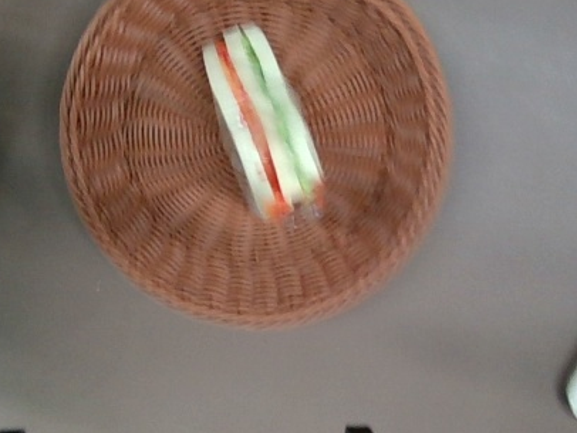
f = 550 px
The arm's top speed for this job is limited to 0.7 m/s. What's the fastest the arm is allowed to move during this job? 0.7 m/s
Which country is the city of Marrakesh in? Morocco
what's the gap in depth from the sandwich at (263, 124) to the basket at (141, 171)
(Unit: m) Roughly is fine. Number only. 0.09
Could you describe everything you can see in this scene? A round, reddish-brown woven basket sits on a plain grey surface, with a wrapped sandwich inside it showing white, red and green layers. A pale object is partly visible at the right edge, and small dark shapes show along the bottom edge.
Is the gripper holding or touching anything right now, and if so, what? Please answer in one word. Nothing
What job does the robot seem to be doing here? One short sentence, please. It seems to be picking up a sandwich from a basket or placing one in it.
